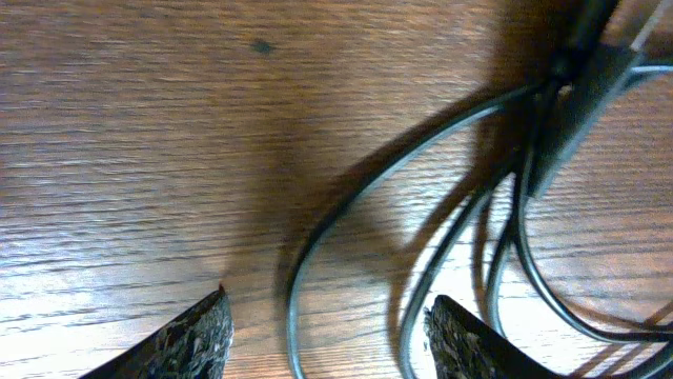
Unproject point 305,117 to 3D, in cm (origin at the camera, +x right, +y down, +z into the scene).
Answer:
(-0.8, -1.8, 8.2)

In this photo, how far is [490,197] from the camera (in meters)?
0.10

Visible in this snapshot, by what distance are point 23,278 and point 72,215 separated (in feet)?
0.07

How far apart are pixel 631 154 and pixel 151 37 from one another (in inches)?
5.18

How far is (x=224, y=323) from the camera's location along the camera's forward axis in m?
0.09

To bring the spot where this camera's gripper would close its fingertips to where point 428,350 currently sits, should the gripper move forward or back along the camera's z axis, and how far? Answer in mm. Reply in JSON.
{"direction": "forward", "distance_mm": 20}

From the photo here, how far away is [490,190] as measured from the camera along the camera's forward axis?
9.5cm

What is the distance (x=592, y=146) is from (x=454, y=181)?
4.2 cm

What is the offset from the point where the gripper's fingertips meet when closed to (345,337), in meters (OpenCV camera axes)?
(0.004, 0.013, 0.012)

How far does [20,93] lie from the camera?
7.2 centimetres

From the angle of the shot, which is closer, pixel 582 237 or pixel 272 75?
pixel 272 75

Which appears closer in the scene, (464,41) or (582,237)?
(464,41)

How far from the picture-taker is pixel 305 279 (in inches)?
3.85

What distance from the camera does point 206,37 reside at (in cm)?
7.3

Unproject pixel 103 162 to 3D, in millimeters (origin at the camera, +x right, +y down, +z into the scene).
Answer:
(-54, -6, 79)

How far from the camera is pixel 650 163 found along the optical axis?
0.10m

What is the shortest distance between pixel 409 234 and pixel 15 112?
0.10m

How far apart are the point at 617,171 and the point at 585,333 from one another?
58mm

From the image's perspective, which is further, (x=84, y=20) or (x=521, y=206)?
(x=521, y=206)

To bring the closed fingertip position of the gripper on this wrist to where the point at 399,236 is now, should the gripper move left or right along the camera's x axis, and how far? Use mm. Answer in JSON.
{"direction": "right", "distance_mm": 19}

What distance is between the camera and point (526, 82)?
0.09 m

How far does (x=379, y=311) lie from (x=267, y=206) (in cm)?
4.9

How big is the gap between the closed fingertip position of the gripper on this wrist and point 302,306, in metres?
0.01

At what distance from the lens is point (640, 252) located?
114 mm

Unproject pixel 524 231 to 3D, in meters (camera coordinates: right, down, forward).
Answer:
(0.052, 0.011, 0.094)
